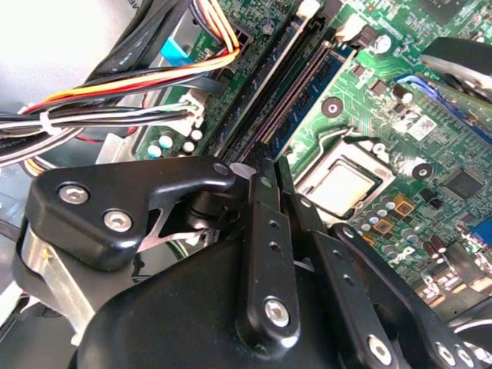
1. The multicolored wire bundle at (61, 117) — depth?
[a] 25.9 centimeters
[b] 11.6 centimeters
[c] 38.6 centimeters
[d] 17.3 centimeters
b
